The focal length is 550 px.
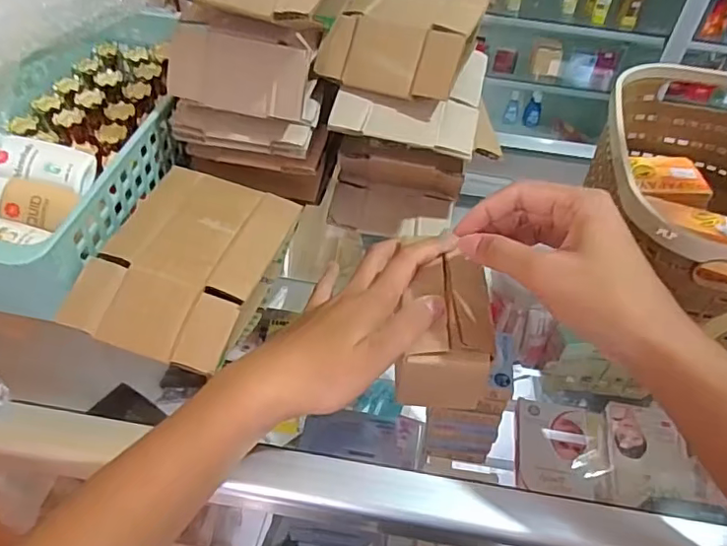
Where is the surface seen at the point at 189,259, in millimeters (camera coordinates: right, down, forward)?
(-110, -8, 354)

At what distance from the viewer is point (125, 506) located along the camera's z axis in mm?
257

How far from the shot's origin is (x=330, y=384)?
0.976 feet

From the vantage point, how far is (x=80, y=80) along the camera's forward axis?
0.475m

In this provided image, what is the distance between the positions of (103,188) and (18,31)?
6.76 inches

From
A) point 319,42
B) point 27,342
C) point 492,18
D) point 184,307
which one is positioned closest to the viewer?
point 184,307

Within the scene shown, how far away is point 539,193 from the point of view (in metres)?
0.294

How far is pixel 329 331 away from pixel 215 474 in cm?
9.6

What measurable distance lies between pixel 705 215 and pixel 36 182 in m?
0.464

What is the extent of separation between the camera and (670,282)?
1.117 feet

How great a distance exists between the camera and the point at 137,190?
1.320 ft

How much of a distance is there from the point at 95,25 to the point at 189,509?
0.395 m

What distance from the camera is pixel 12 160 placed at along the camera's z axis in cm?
38.6

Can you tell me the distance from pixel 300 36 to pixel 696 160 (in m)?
0.361

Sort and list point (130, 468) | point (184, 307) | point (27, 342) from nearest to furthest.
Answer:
1. point (130, 468)
2. point (184, 307)
3. point (27, 342)

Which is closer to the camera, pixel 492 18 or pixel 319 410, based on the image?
pixel 319 410

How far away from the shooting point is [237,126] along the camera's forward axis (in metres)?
0.411

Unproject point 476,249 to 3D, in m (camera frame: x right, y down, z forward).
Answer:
(0.062, -0.012, 0.302)

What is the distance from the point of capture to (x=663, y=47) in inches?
63.03

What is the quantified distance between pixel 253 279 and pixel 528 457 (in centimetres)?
34.8

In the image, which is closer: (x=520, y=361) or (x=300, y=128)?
(x=300, y=128)

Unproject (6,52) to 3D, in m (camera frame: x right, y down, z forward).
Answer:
(-0.255, -0.156, 0.413)
